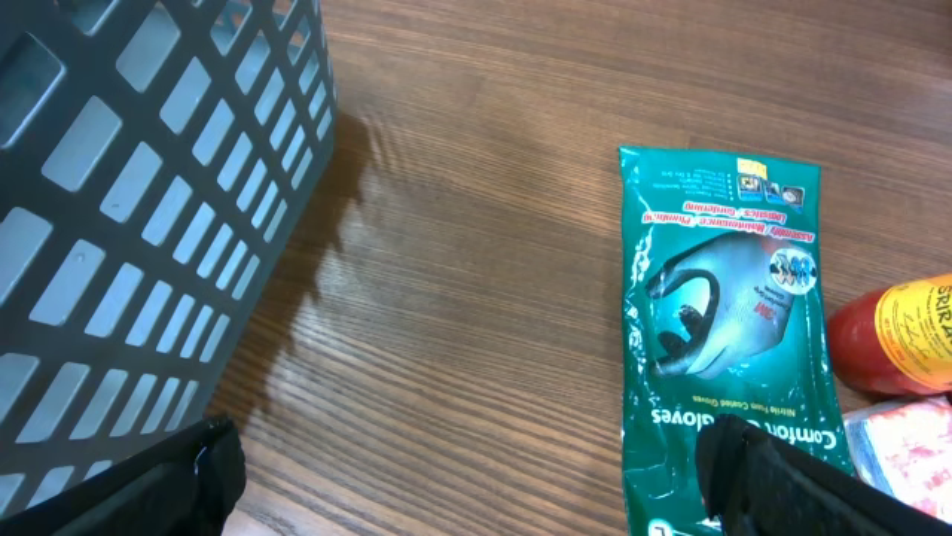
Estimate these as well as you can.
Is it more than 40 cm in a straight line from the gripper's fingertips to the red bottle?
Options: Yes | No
No

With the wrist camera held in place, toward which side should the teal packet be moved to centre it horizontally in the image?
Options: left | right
left

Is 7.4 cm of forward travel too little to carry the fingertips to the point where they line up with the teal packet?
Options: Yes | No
Yes

